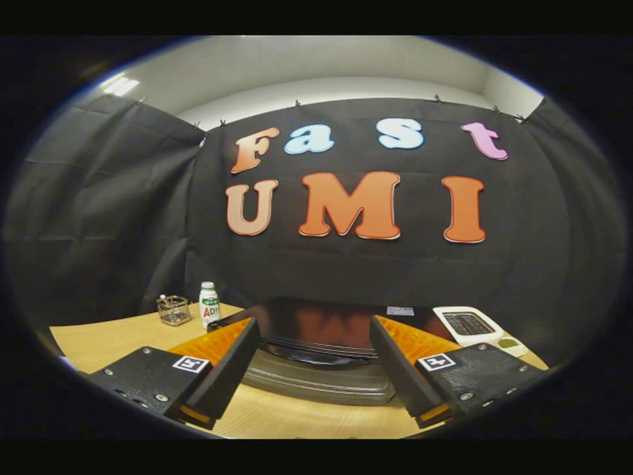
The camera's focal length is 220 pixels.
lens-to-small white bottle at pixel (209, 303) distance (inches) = 22.6
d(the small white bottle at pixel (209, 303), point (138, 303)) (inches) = 27.4
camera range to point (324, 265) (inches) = 34.0
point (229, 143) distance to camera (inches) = 42.5
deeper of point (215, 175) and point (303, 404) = point (215, 175)
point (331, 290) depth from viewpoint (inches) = 33.4
